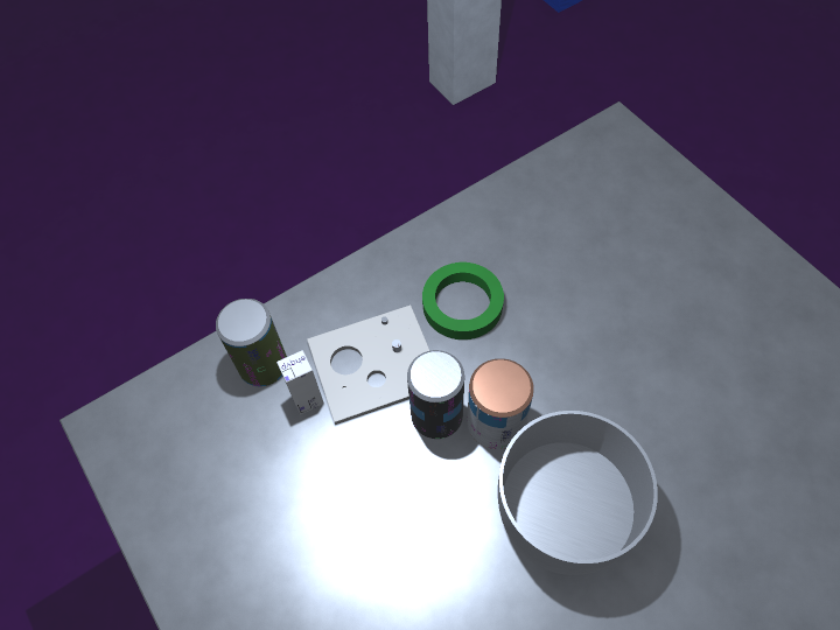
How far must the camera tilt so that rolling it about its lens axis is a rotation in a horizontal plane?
30°.

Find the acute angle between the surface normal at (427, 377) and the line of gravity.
0°.

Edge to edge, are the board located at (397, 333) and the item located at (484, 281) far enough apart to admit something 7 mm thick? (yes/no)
Yes.

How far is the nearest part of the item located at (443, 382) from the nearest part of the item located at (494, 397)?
6 mm.

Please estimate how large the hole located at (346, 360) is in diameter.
43 mm.

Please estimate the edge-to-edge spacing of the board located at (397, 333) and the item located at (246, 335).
32 mm.

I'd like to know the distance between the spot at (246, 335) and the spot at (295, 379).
78 mm.

